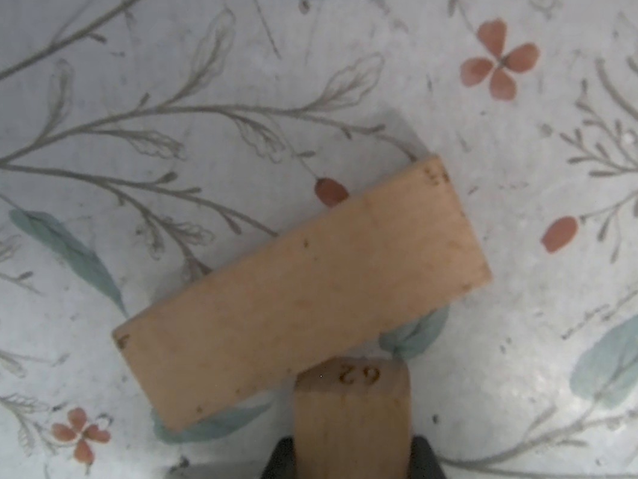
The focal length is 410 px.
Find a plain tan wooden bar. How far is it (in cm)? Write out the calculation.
Position in the image: (351, 397)
Edges: (297, 476), (407, 474)
Size in the image = √((407 - 297)² + (476 - 474)²) = 110 px
Real size ≈ 2.3 cm
Distance = focal length · real size / size in the image = 410 · 2.3 / 110 = 8.6 cm
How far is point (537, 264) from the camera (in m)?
0.087
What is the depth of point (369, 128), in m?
0.085
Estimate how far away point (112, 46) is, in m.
0.086
